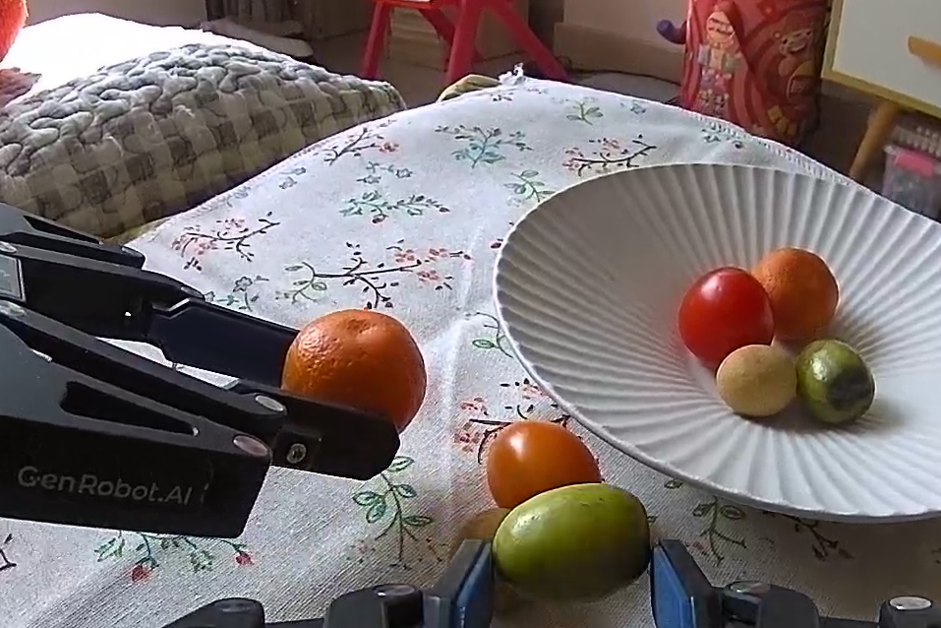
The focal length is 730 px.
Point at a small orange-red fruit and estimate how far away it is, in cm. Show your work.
Location: (543, 462)
Edges: (486, 474), (583, 443)
Size in pixels = √((583 − 486)² + (474 − 443)²) = 102 px
True size ≈ 2.9 cm
Distance = focal length × true size / size in pixels = 730 × 2.9 / 102 = 20.8 cm
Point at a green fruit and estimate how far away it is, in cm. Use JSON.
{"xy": [572, 540], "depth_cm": 13.5}
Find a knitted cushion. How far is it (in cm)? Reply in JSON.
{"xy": [154, 132], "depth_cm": 36.8}
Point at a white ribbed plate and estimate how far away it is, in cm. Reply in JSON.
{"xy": [577, 230], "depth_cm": 28.5}
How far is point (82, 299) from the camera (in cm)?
16.0
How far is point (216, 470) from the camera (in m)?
0.11
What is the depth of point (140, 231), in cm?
34.1
